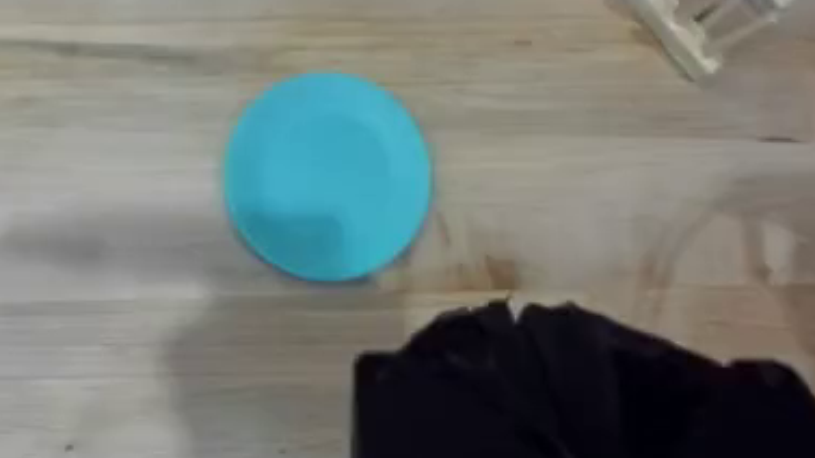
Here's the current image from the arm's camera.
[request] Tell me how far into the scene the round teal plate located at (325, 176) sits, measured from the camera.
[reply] about 43.5 centimetres
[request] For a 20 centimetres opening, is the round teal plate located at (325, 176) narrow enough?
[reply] yes
